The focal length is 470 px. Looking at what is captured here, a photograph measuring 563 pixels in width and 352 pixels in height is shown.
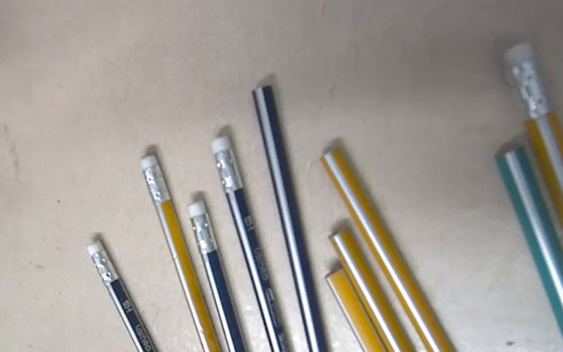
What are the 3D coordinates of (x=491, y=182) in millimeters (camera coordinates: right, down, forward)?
(61, 3, 165)

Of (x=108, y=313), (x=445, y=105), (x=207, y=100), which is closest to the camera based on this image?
(x=445, y=105)

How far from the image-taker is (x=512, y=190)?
0.524 feet

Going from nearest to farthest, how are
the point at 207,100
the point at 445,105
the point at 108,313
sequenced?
the point at 445,105 < the point at 207,100 < the point at 108,313

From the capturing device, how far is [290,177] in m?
0.18

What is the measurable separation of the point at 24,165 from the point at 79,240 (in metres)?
0.05

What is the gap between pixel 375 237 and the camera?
17.1 cm

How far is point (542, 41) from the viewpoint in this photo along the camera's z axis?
0.16 metres

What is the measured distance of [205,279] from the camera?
0.20 m

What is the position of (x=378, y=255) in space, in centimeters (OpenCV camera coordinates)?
(3.1, 2.6, 17.2)

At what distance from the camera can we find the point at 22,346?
0.772 ft

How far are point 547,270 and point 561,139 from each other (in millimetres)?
35

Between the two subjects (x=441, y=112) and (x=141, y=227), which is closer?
(x=441, y=112)

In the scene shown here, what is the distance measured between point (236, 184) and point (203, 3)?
0.207 ft

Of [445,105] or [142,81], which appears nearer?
[445,105]

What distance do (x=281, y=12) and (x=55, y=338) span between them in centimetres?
18.4

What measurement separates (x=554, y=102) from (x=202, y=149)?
0.360ft

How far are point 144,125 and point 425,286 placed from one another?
0.12 m

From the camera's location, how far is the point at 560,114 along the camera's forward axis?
0.16 meters

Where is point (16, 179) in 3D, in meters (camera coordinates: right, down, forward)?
(-0.134, 0.000, 0.220)

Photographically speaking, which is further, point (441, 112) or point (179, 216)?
point (179, 216)

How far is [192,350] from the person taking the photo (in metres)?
0.20

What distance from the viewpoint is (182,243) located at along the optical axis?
0.20m
